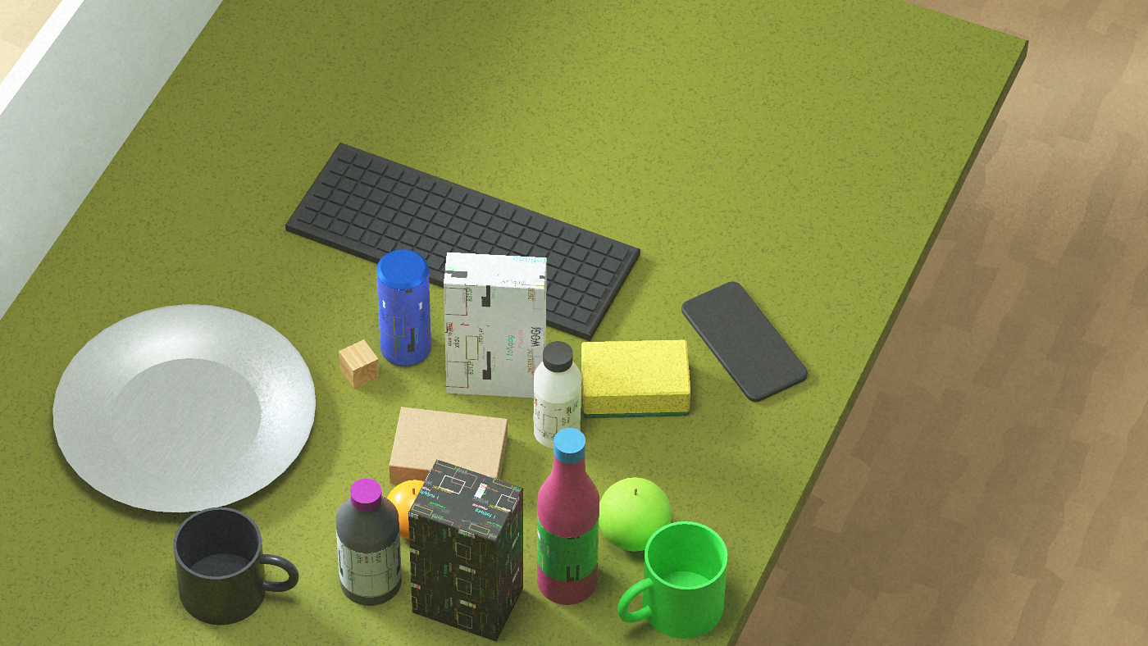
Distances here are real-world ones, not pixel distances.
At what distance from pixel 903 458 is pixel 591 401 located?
2.848 ft

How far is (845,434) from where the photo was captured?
4494 millimetres

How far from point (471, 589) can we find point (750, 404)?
0.410m

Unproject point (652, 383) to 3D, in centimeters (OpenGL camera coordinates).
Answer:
(8.0, -6.2, -370.4)

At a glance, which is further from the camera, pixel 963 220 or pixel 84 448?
pixel 963 220

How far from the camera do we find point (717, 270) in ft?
12.635

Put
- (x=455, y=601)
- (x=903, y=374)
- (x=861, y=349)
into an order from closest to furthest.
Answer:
(x=455, y=601), (x=861, y=349), (x=903, y=374)

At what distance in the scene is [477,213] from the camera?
3874 mm

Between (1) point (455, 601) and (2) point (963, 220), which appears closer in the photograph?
(1) point (455, 601)

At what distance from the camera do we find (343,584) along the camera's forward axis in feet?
11.715

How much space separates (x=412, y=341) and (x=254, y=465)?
8.29 inches

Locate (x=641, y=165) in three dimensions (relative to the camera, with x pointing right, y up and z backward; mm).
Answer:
(74, 172, -3943)

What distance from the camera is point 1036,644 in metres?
4.302

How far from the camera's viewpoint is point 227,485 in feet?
11.973

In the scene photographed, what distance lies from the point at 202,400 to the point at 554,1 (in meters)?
0.681

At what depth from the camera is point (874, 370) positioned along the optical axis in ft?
14.954

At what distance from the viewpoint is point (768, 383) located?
3.746m
